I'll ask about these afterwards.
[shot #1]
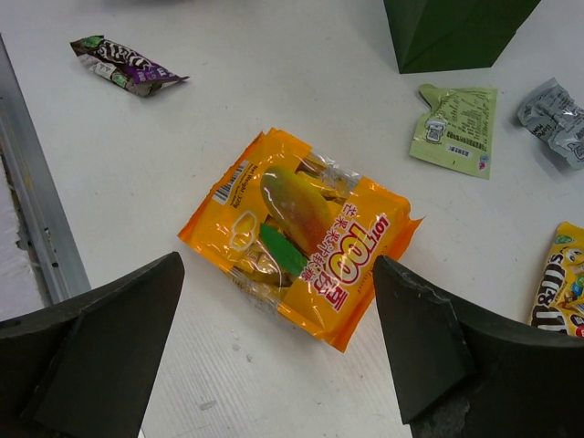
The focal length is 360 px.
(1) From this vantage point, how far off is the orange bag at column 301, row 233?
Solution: ~0.282 m.
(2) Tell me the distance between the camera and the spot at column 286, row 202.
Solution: ~0.291 m.
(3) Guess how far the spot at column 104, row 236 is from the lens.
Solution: ~0.355 m.
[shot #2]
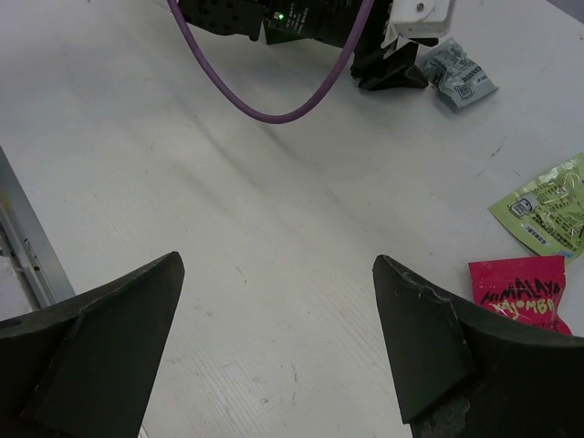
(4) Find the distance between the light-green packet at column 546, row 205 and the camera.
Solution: ~0.365 m.
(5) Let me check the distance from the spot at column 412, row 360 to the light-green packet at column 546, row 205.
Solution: ~0.351 m.
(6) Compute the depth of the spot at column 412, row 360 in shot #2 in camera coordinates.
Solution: ~0.105 m.
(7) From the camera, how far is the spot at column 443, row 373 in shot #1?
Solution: ~0.083 m.
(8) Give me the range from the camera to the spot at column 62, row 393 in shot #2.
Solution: ~0.073 m.
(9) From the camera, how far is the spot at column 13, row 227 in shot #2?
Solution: ~0.423 m.
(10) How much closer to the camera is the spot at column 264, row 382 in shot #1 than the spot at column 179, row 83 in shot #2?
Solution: 0.163 m.
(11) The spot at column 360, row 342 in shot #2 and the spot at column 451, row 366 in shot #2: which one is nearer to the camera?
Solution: The spot at column 451, row 366 in shot #2.
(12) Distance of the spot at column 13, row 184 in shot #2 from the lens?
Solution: ~0.441 m.
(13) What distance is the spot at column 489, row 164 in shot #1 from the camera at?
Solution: ~0.373 m.
